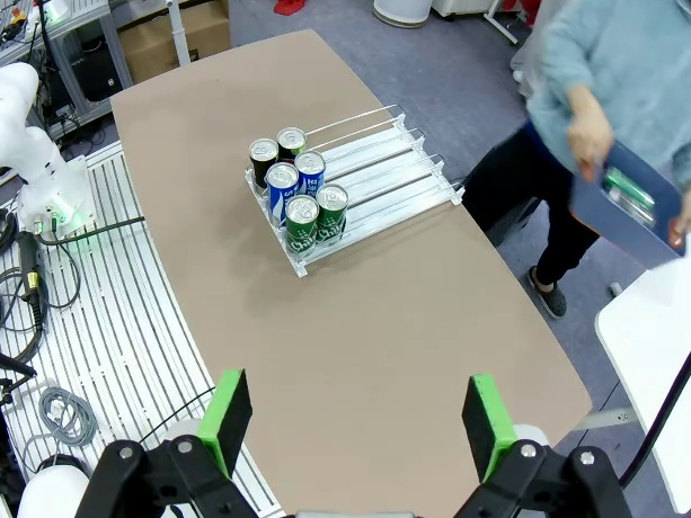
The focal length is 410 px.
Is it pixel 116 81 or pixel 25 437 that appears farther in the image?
pixel 116 81

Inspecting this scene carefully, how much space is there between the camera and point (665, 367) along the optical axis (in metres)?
0.73

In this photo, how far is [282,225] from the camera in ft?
2.41

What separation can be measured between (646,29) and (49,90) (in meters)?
2.52

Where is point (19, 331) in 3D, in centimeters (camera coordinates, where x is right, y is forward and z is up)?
(-77.0, 72.4, -16.5)

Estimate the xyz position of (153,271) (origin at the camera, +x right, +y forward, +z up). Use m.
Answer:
(-0.425, 0.832, -0.027)

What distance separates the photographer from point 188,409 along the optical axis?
72.1cm

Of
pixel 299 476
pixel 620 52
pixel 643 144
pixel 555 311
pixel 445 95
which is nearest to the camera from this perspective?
pixel 299 476

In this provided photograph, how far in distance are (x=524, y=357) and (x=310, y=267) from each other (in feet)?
1.44

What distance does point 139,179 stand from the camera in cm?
77.6

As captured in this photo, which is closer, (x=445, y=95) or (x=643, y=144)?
(x=643, y=144)

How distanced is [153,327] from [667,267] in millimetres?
1285

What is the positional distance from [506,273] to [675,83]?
1.819ft

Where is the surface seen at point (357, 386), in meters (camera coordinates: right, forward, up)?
(0.020, 0.651, -0.212)

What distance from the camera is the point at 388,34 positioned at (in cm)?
240.7

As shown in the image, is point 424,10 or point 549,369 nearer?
point 549,369

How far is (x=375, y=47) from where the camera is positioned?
7.641 feet

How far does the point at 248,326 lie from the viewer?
677 mm

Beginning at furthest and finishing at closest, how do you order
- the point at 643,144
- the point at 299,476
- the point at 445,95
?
the point at 445,95 > the point at 643,144 > the point at 299,476

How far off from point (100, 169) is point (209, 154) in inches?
15.13

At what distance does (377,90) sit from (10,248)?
195.1cm

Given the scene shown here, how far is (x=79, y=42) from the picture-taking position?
1.78m

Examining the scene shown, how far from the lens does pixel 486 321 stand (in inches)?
28.45
